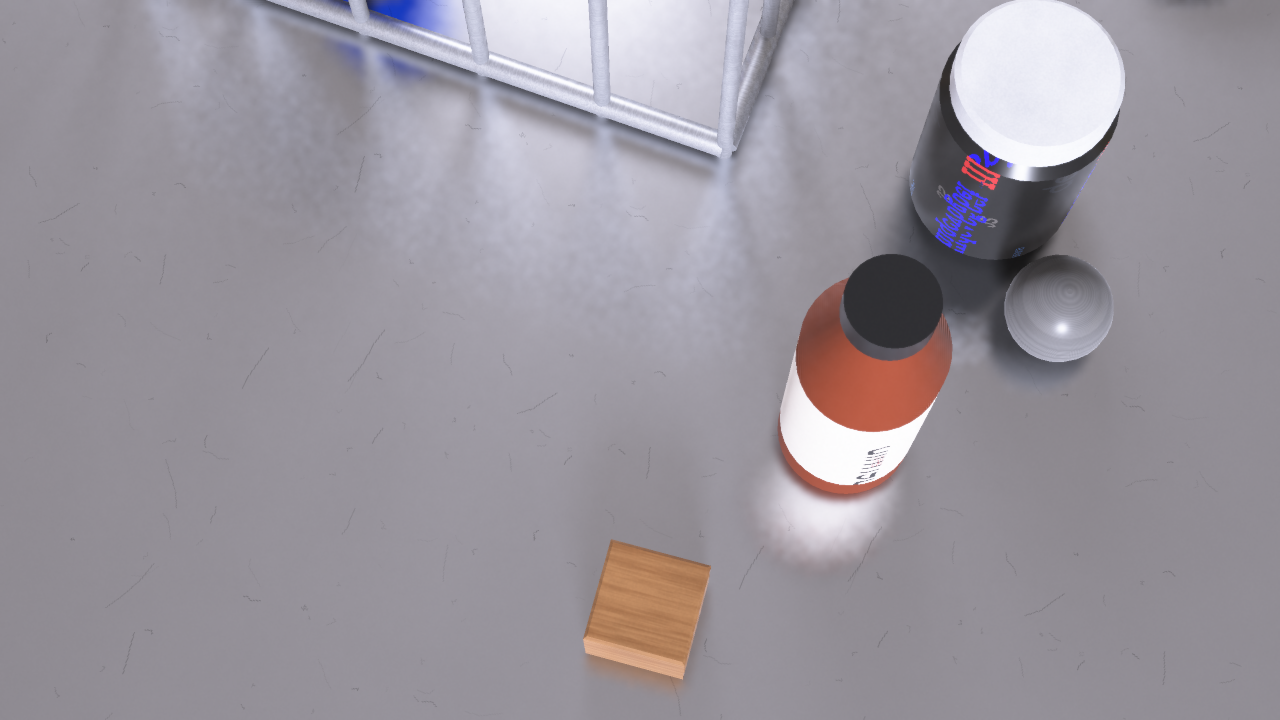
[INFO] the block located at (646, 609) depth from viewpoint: 0.686m
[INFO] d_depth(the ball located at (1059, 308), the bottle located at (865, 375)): 0.099m
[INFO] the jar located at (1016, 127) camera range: 0.662m
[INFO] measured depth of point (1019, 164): 0.672m
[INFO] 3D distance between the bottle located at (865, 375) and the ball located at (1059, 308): 0.131m
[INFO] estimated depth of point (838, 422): 0.646m
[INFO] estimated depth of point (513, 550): 0.729m
